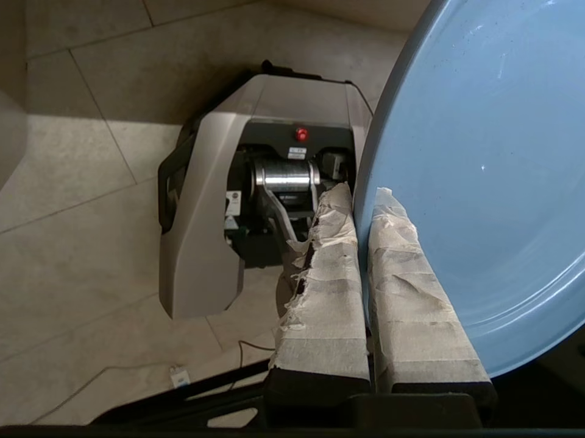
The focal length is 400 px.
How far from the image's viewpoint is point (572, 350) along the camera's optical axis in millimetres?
303

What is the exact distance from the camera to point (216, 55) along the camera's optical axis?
97.4 cm

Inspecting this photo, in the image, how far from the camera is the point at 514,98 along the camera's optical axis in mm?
133

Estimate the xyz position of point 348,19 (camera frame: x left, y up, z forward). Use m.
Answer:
(-0.145, 0.514, 1.013)

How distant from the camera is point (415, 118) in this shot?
0.120 meters

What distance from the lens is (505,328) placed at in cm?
17.8

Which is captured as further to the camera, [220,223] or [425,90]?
[220,223]

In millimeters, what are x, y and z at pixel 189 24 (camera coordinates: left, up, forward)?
(234, 447, 928)

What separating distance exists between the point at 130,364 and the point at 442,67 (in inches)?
53.12

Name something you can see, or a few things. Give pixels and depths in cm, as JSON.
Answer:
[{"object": "tiled floor", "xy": [56, 243], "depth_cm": 102.5}]

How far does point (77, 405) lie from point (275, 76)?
114.3 cm

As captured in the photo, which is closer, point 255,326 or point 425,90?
point 425,90

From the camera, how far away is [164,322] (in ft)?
4.032

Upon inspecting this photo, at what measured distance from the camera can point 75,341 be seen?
1.153 m

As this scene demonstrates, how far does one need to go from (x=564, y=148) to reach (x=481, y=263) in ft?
0.193

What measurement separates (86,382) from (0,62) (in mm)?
951

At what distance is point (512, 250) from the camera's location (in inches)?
6.70

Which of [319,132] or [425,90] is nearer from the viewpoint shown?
[425,90]
